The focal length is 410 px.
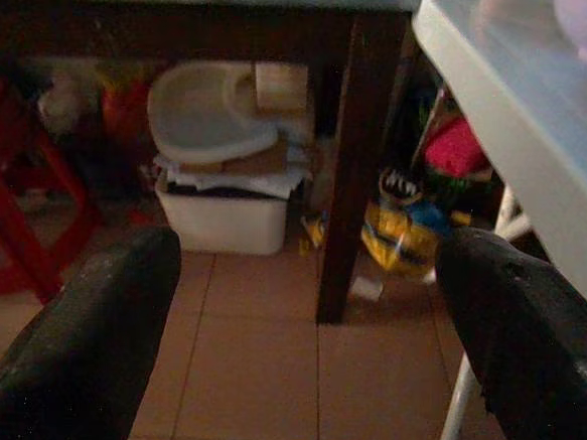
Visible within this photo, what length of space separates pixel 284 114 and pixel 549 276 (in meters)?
0.955

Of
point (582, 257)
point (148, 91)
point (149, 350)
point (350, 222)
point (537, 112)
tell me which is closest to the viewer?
point (149, 350)

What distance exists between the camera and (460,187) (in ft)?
2.930

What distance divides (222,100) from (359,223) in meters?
0.536

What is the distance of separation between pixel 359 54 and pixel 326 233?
330 millimetres

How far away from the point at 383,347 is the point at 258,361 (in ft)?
0.868

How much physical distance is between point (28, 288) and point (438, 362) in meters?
0.894

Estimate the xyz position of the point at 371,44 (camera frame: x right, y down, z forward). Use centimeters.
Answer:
(8.6, -19.5, 46.4)

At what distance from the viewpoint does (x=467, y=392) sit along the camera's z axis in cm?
67.3

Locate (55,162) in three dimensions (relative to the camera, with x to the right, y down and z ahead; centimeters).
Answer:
(-52.5, -12.7, 90.3)

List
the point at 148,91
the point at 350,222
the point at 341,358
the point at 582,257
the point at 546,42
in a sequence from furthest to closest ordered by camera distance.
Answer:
the point at 148,91, the point at 341,358, the point at 350,222, the point at 546,42, the point at 582,257

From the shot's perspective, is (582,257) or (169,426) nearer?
(582,257)

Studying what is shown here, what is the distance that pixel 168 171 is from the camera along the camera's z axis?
0.904 m

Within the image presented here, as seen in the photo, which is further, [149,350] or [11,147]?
[11,147]

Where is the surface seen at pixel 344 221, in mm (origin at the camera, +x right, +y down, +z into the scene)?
(86, 2, 695)

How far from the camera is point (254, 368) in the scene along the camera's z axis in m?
0.841

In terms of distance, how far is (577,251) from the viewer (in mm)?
172

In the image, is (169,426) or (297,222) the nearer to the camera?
(169,426)

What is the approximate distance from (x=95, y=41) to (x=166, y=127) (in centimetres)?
47.8

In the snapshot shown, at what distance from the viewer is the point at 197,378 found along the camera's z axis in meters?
0.824

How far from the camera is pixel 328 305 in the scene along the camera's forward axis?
0.873 m

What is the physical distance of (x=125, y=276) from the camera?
72mm

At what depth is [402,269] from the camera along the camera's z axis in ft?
2.887
